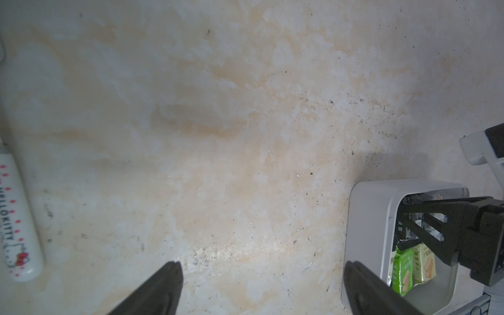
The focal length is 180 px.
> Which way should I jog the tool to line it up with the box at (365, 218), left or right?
right
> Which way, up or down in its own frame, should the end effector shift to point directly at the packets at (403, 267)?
down
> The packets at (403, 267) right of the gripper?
yes
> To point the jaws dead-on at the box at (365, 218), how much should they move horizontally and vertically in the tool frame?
141 millimeters to the right, then 73 millimeters down
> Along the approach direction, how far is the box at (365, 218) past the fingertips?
107 millimeters
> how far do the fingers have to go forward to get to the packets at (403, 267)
99 millimeters
